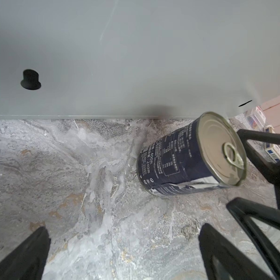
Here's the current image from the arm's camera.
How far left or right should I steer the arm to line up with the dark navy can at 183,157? Right by 2.4 in
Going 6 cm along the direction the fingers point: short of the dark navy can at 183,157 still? Yes
